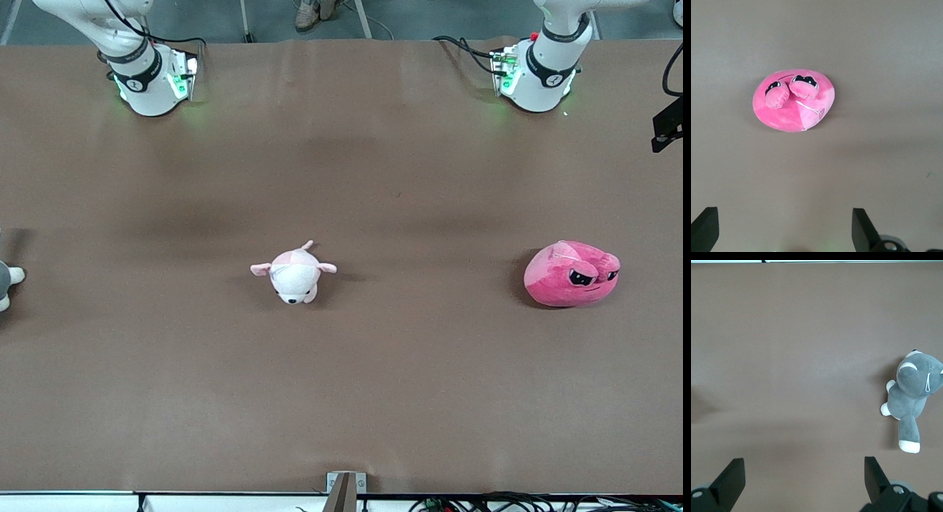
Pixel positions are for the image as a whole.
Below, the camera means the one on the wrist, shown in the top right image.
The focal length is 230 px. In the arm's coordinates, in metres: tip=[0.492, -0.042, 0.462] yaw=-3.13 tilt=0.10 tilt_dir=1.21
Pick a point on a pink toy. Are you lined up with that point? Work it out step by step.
Pink toy: at (793, 101)
Going straight down, the gripper lands at: (802, 127)
Error right in the picture ≈ -0.012 m
Error up in the picture ≈ 0.077 m
Picture right, in the arm's axes = (cos(yaw), sin(yaw)) = (cos(-3.13), sin(-3.13)) = (-1.000, -0.012)
Picture up, in the arm's axes = (-sin(yaw), cos(yaw)) = (0.012, -1.000)
Move = error right × picture right + error up × picture up = -0.012 × (-1.000, -0.012) + 0.077 × (0.012, -1.000) = (0.013, -0.077) m
Target = tip + move = (0.492, -0.042) + (0.013, -0.077) = (0.505, -0.119) m
Distance to move = √(0.013² + (-0.077)²) = 0.078 m
Lined up (within 0.02 m)? 0.078 ≥ 0.02, so no
